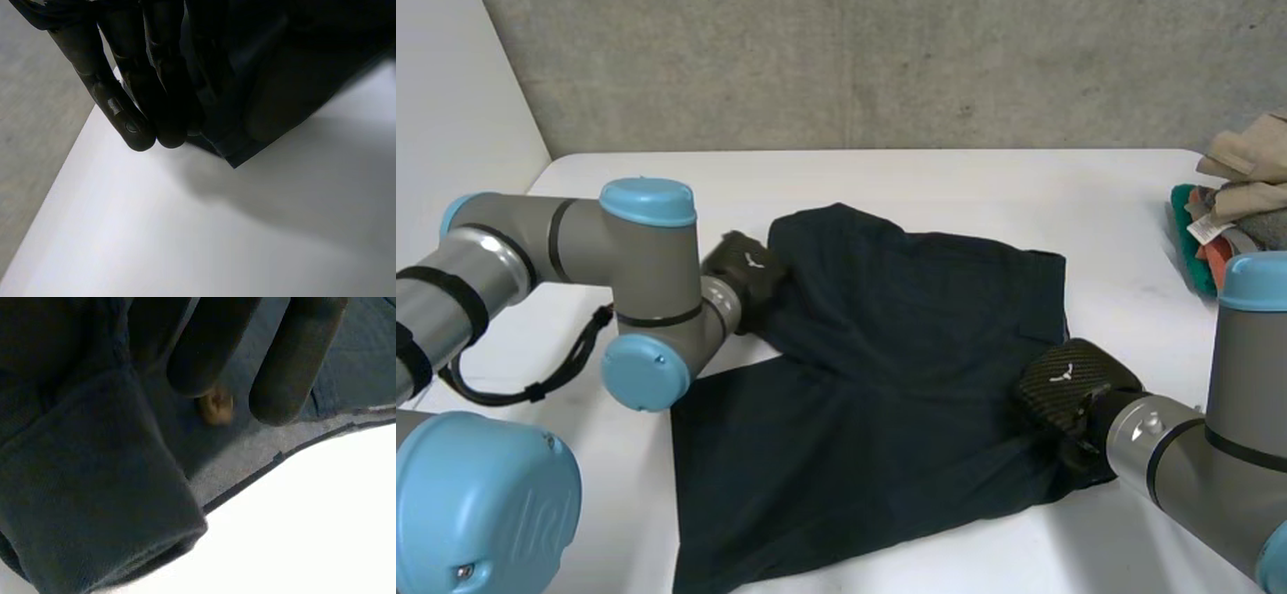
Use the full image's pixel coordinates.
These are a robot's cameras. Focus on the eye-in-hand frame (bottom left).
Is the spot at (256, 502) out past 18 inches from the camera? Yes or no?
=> no
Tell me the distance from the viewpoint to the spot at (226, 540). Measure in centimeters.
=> It's roughly 33.3 centimeters from the lens.
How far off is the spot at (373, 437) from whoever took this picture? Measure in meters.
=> About 0.423 meters.
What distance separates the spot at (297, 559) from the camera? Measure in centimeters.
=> It's 35.9 centimeters away.
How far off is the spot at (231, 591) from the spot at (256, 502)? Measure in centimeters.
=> roughly 6.7 centimeters
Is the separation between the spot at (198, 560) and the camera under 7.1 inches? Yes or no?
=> no
